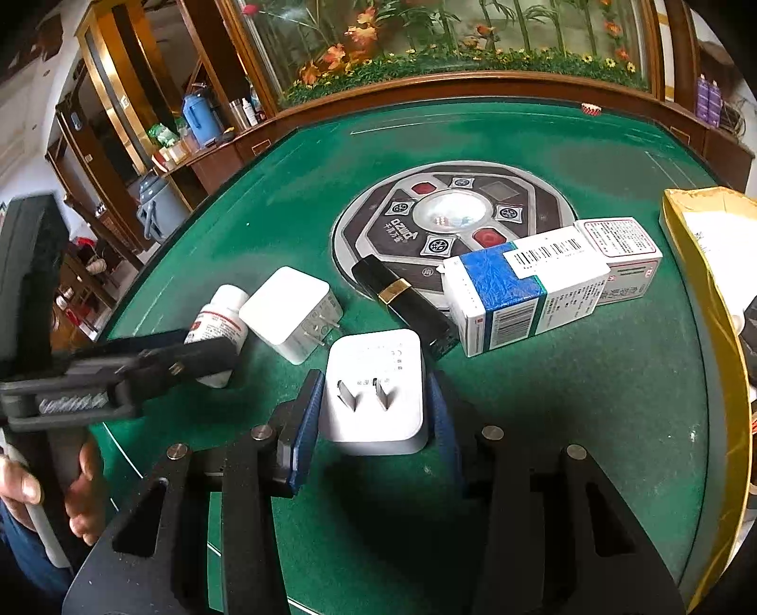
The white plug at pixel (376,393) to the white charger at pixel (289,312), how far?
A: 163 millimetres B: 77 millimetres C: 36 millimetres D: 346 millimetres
B: 77 millimetres
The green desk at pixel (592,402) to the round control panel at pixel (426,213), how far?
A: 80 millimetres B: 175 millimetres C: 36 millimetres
B: 175 millimetres
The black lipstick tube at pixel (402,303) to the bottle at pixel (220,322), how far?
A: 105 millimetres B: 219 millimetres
A: 105 millimetres
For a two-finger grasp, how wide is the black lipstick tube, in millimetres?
16 millimetres
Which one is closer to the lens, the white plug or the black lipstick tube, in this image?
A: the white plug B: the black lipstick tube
A: the white plug
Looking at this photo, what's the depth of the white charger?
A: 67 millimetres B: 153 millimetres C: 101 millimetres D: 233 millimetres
B: 153 millimetres
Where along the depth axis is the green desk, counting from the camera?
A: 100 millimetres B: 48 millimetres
A: 100 millimetres
